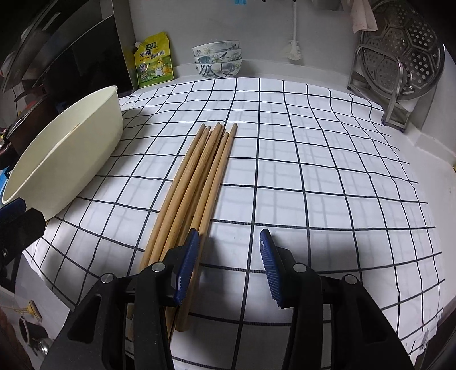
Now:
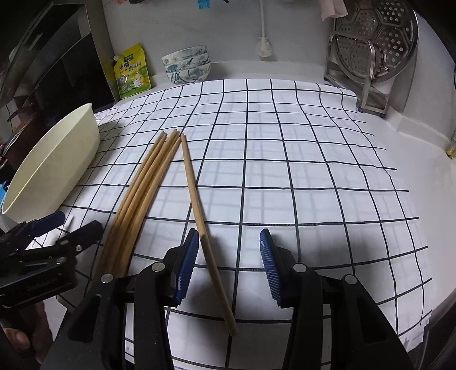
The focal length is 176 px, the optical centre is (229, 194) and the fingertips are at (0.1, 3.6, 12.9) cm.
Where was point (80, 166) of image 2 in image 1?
[103, 152]
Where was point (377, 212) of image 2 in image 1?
[384, 220]
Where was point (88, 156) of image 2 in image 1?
[112, 142]
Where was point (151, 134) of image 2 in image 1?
[188, 125]
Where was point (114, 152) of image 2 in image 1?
[143, 141]
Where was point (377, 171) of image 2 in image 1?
[385, 180]
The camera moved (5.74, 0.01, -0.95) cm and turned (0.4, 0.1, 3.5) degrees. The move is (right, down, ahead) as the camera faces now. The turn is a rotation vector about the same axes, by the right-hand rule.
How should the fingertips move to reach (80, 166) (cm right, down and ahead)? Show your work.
In image 1: (103, 152)
Lens distortion: too large to triangulate
Depth: about 19.3 cm
Right of the camera: about -22.7 cm
Down from the camera: about -4.3 cm
From the fingertips = (right, down, depth) - fingertips = (-22.7, -4.3, 19.3) - (0.1, 3.6, 12.9) = (-22.8, -7.9, 6.4) cm
Is that point where the fingertips would close? no
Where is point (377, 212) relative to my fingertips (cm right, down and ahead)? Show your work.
In image 1: (384, 220)
Lens distortion: too large to triangulate
Depth: about 13.0 cm
Right of the camera: about 15.0 cm
Down from the camera: about 1.9 cm
From the fingertips = (right, down, depth) - fingertips = (15.0, 1.9, 13.0) - (0.1, 3.6, 12.9) = (14.9, -1.7, 0.1) cm
Is that point where the fingertips would close? no
